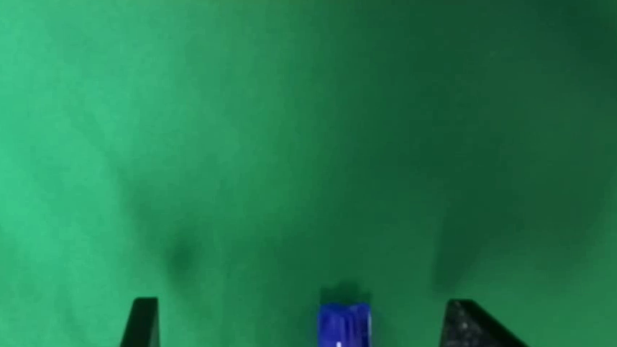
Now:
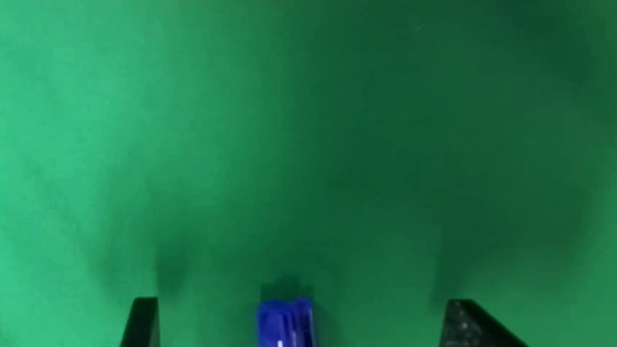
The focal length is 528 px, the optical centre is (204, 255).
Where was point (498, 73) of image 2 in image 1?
[567, 97]
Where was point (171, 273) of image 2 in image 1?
[236, 272]
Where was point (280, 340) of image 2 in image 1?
[339, 342]
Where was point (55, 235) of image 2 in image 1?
[131, 230]
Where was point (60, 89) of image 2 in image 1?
[146, 95]
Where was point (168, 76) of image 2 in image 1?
[248, 87]
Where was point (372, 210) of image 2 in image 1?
[434, 222]
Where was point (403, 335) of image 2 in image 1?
hidden
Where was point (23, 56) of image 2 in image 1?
[115, 63]
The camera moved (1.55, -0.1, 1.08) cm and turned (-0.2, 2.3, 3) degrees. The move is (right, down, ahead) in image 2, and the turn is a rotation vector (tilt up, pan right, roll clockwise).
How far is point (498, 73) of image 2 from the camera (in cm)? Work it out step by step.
Same point in image 1: (567, 97)
Lens distortion: small
Corrected for the turn = (567, 97) rotated by (0.2, -2.3, -3) degrees = (529, 81)
Shift in x = 529 - 498 = 31 px
Pixels from centre = 529 - 204 = 325 px
Depth = (focal length * move right - pixels from centre * move ahead) / shift = (528 * 1.55 - 325 * 1.08) / 31 = (818.4 - 351) / 31 = 467.4 / 31 = 15.1 cm
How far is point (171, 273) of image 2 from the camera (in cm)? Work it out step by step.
Same point in image 1: (236, 272)
Lens distortion: small
Corrected for the turn = (236, 272) rotated by (0.2, -2.3, -3) degrees = (216, 269)
Shift in x = 216 - 171 = 45 px
Pixels from centre = 216 - 204 = 12 px
Depth = (focal length * move right - pixels from centre * move ahead) / shift = (528 * 1.55 - 12 * 1.08) / 45 = (818.4 - 12.96) / 45 = 805.44 / 45 = 17.9 cm
